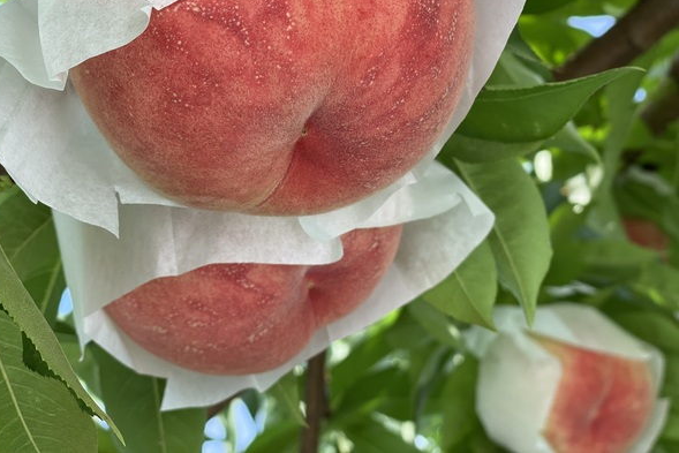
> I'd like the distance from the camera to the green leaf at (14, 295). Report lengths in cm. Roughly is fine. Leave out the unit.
33
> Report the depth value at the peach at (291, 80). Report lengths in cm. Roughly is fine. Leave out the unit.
32
